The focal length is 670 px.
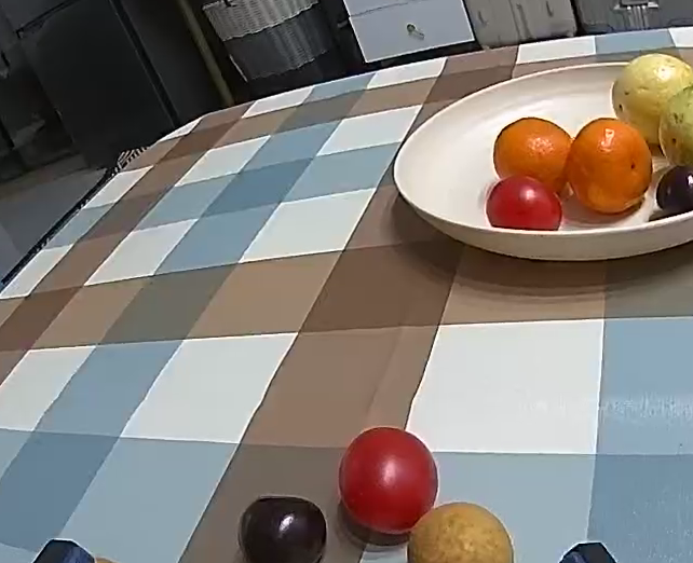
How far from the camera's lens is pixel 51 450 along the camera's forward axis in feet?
0.93

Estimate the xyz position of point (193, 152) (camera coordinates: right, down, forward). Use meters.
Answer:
(-0.134, -0.117, 0.575)

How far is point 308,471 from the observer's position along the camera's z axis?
21.9 cm

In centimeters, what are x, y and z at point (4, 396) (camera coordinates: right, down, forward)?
(-19.7, 6.1, 34.1)

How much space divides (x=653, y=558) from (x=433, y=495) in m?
0.07

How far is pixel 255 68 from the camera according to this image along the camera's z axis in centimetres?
202.2

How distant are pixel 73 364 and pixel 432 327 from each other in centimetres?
20.1

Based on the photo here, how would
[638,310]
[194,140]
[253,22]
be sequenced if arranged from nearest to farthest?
[638,310]
[194,140]
[253,22]

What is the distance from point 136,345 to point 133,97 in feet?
6.79

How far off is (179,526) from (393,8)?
182.2 centimetres

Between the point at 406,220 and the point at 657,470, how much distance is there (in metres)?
0.20

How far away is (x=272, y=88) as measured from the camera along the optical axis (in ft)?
6.75

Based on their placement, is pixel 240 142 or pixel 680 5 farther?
pixel 680 5

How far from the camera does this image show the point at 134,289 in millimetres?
388

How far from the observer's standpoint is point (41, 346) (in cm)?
37.4

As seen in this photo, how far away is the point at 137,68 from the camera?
2099 mm

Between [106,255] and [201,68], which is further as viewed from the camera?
[201,68]

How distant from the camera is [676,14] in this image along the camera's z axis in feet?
4.97

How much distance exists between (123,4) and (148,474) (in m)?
2.10

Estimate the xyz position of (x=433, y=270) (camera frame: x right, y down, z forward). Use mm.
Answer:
(39, -5, 294)

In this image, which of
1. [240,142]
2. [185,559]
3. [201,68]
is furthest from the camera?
[201,68]

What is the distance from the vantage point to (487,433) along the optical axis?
206 millimetres

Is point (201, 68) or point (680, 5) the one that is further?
point (201, 68)
